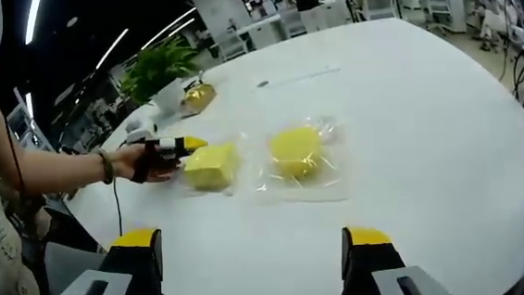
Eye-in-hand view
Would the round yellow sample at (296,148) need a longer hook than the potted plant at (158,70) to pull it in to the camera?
No.
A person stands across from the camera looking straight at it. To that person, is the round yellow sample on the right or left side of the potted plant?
Left.
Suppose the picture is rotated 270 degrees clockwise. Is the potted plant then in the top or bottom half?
Bottom.
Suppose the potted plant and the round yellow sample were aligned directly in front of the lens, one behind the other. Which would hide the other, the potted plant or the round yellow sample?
The round yellow sample.
